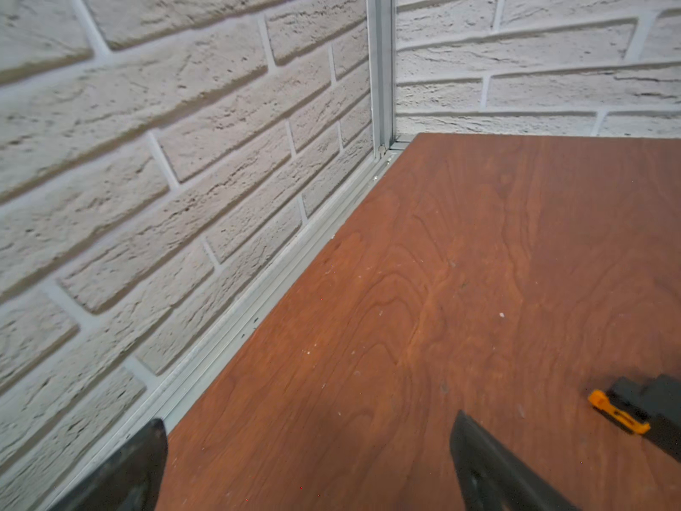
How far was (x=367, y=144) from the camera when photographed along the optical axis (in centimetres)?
55.3

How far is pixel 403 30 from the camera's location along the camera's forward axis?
1.557ft

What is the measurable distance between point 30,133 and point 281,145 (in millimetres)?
230

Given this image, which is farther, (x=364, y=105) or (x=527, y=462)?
(x=364, y=105)

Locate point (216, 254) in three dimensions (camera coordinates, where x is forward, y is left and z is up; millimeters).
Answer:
(297, 135, 0)

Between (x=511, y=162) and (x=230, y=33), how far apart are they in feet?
1.18

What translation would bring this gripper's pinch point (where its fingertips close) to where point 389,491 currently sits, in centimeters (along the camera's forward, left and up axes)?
(7.1, -3.8, -7.1)

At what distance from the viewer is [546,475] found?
16.3 cm

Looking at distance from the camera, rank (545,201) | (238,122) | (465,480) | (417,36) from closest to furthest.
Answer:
(465,480) → (238,122) → (545,201) → (417,36)

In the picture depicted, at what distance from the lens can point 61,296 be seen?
0.18 meters

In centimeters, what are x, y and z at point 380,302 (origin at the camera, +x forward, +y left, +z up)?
(26.2, -3.4, -4.0)

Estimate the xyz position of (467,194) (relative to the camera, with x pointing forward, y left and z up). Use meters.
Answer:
(0.367, -0.149, 0.068)

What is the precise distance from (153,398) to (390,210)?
1.050 feet

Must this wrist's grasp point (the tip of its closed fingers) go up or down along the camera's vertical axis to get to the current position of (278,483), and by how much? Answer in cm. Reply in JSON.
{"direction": "down", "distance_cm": 7.7}

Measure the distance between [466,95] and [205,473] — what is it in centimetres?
55.8

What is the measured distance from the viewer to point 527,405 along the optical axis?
189 millimetres

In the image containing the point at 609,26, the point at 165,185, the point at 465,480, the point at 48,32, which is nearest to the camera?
the point at 465,480

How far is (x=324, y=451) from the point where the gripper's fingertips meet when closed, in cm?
10.9

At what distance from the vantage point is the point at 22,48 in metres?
0.15

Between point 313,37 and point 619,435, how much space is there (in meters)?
0.43

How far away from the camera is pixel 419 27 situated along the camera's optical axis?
46.4 cm

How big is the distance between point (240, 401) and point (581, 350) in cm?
24.3

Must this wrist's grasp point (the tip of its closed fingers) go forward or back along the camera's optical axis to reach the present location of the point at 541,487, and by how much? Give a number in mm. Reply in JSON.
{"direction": "back", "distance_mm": 24}

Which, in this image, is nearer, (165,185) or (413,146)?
(165,185)

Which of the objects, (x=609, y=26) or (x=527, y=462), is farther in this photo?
(x=609, y=26)

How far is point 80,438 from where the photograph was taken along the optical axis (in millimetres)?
211

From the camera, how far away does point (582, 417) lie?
0.597 feet
